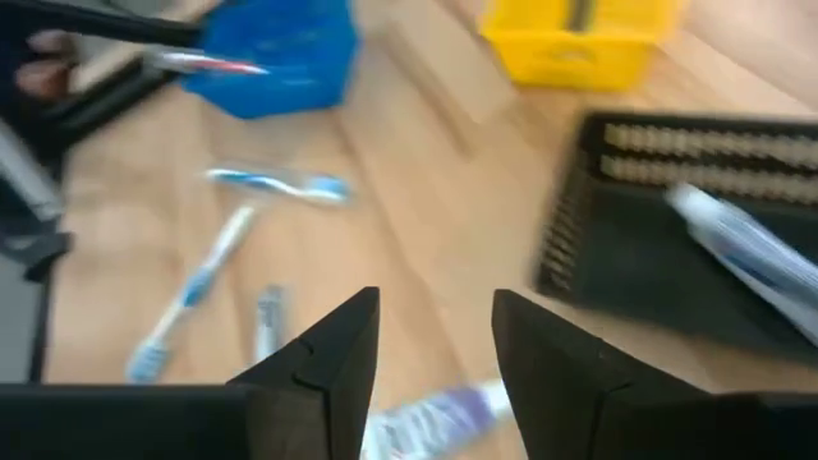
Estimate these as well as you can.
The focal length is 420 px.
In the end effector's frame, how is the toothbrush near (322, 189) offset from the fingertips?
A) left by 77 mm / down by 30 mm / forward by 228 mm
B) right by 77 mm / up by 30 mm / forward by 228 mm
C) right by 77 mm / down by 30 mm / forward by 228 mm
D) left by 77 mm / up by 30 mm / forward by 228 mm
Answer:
A)
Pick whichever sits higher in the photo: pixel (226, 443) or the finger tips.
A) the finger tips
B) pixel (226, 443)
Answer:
A)
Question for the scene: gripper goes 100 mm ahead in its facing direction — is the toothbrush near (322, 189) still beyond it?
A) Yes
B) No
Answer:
A)
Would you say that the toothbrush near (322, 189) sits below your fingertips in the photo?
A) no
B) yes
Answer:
A)
